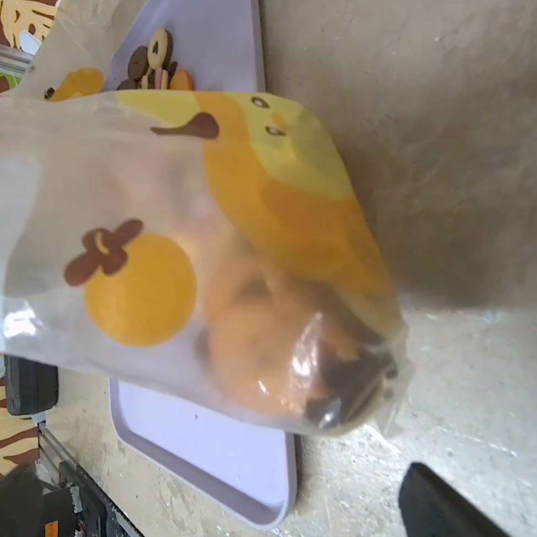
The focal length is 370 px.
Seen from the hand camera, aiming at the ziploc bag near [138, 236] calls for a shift up.
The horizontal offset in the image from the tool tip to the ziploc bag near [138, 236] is 0.9 in to the left.
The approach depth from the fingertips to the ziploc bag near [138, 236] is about 1.2 in.
